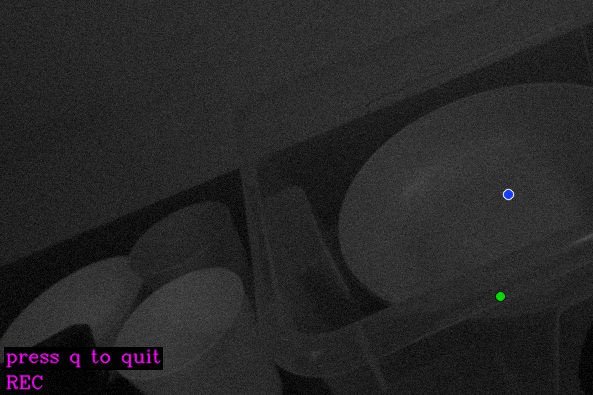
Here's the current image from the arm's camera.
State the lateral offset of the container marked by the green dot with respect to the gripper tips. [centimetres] 4.6 cm right, roughly.
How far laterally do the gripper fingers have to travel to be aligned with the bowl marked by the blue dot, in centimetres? My estimate is 11.6 cm right.
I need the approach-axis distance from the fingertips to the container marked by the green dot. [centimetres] The container marked by the green dot: 4.5 cm.
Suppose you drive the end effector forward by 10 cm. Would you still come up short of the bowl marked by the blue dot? yes
